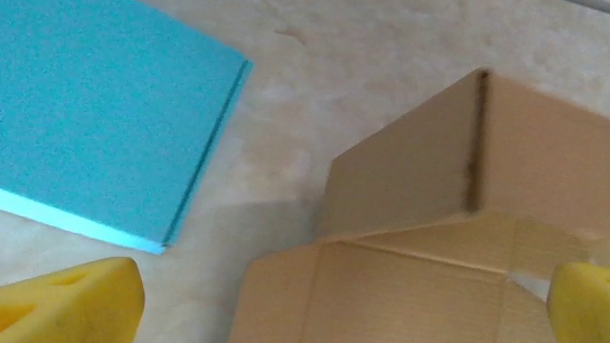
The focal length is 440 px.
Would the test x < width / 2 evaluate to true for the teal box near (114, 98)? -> yes
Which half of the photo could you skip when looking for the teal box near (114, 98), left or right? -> right
